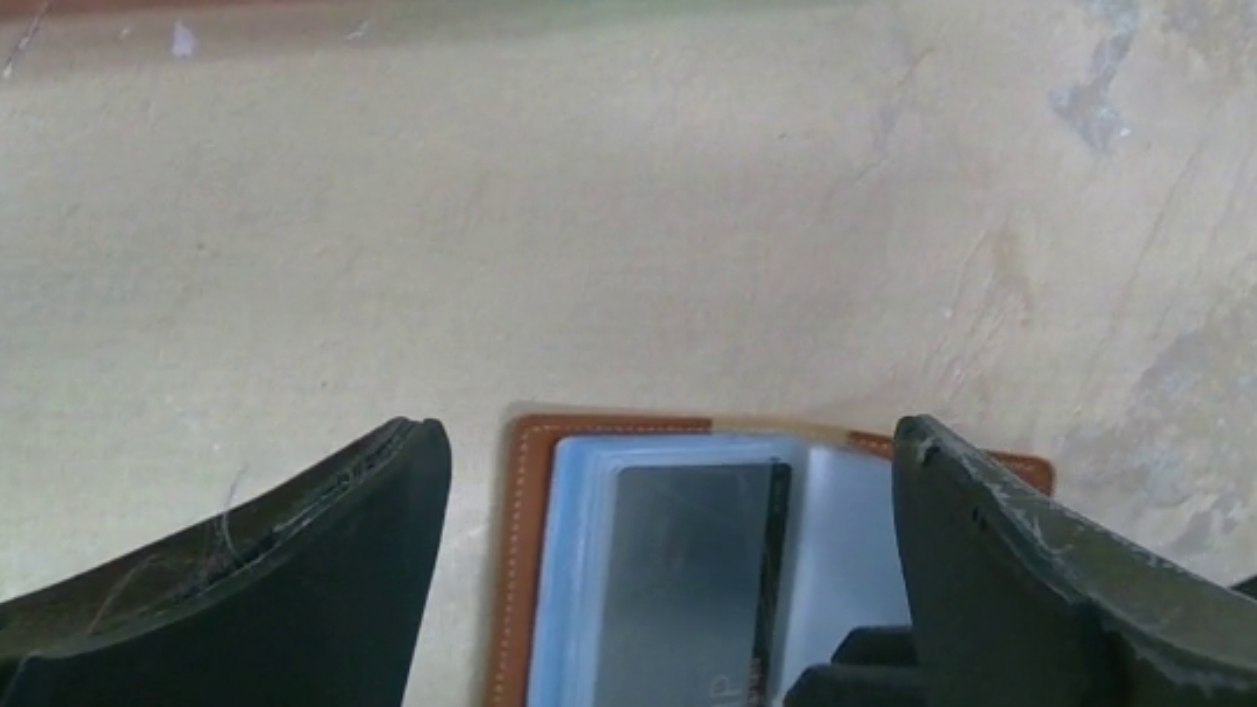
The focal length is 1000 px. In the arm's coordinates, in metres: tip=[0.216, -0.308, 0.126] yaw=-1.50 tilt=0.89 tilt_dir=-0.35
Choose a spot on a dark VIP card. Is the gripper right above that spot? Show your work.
Dark VIP card: at (699, 512)
Going straight down, the gripper lands at: (477, 354)
Error right in the image ≈ 0.056 m
Error up in the image ≈ -0.044 m
Image right, in the arm's axes = (cos(yaw), sin(yaw)) = (cos(-1.50), sin(-1.50)) = (0.071, -0.997)
Image up, in the arm's axes = (-sin(yaw), cos(yaw)) = (0.997, 0.071)
Move = error right × image right + error up × image up = 0.056 × (0.071, -0.997) + (-0.044) × (0.997, 0.071) = (-0.040, -0.059) m
New position = tip + move = (0.216, -0.308) + (-0.040, -0.059) = (0.176, -0.367) m
Distance to move = √((-0.040)² + (-0.059)²) = 0.071 m
Lined up (within 0.02 m)? 0.071 ≥ 0.02, so no
